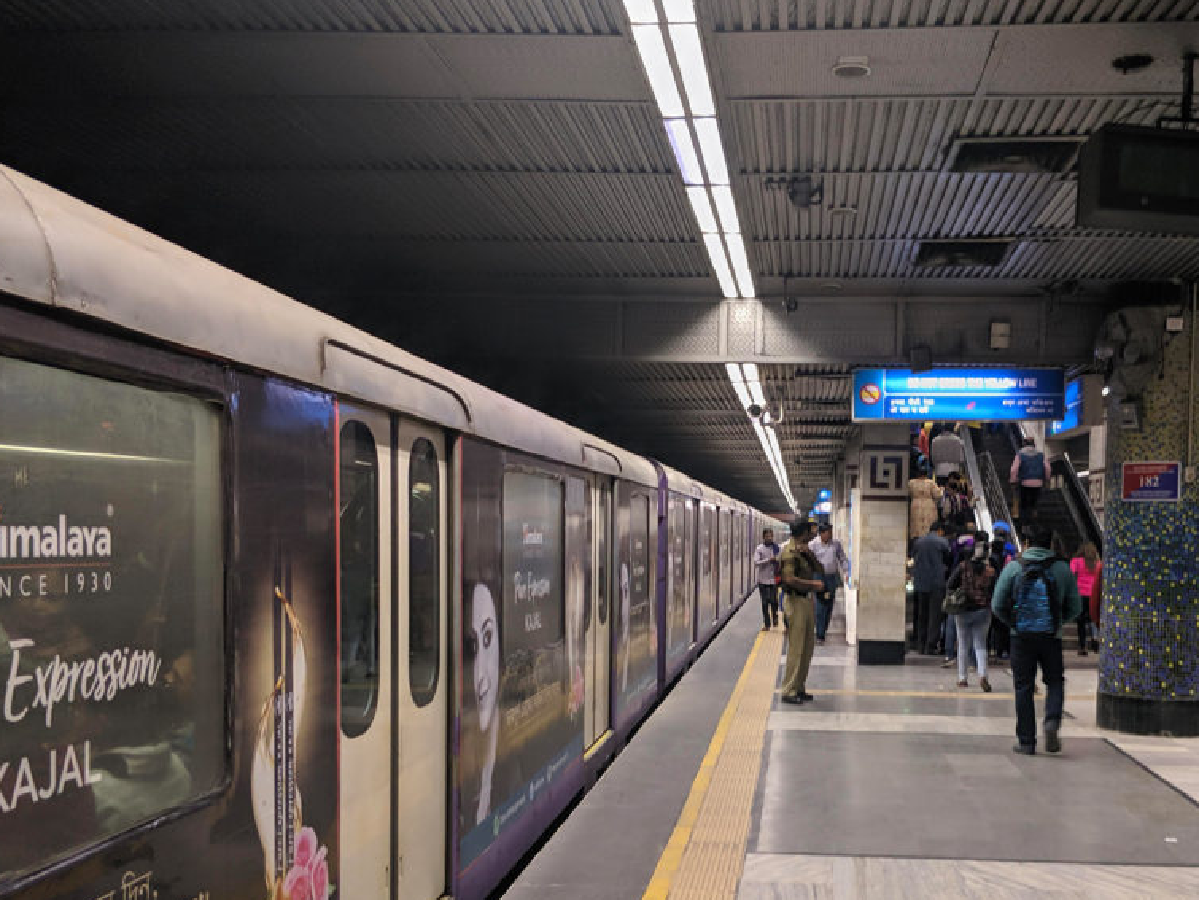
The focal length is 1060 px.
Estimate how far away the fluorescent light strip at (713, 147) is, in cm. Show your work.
Endpoints: (703, 117), (721, 185)
Physical size: about 42.6 cm
Size in pixels = sqrt((721 - 703)^2 + (185 - 117)^2) = 70 px
Distance = focal length * physical size / size in pixels = 1060 * 42.6 / 70 = 645.1 cm
